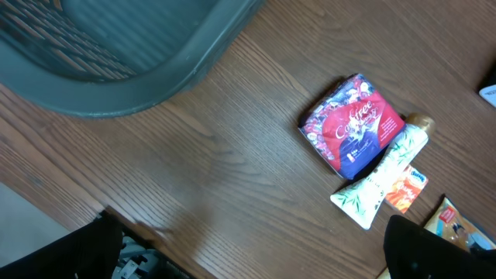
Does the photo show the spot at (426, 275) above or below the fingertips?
In the photo, the spot at (426, 275) is below the fingertips.
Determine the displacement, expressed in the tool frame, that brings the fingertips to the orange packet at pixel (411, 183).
Shift 0.276 meters to the right, 0.182 meters down and 0.281 meters forward.
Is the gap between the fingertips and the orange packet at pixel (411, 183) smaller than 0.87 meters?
Yep.
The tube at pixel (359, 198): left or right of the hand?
That's right.
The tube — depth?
Approximately 0.404 meters.
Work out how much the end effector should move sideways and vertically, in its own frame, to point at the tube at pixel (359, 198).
In the tool frame, pointing the fingers straight at the tube at pixel (359, 198) calls for a shift of 0.177 meters to the right and 0.190 meters down.
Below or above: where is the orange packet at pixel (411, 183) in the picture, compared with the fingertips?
The orange packet at pixel (411, 183) appears above the fingertips in the picture.
